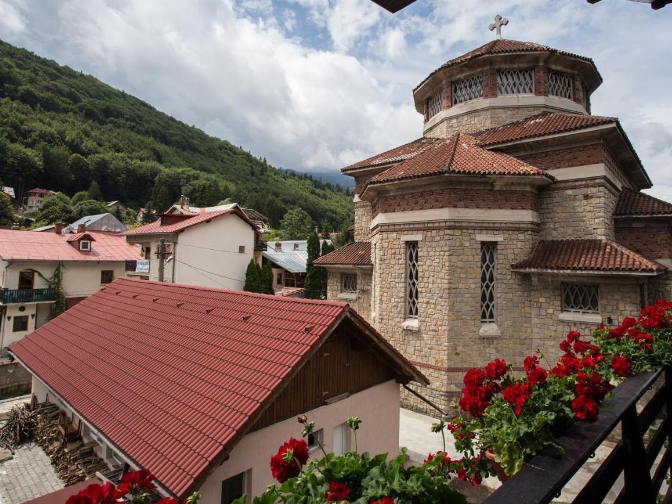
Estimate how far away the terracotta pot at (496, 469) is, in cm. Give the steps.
Opposite edges: (485, 451), (506, 481)
Actual span ≈ 17.2 cm
Span in pixels = √((506 - 485)² + (481 - 451)²) = 37 px
Focal length ≈ 370 px
Depth = focal length · actual span / span in pixels = 370 · 17.2 / 37 = 172.0 cm
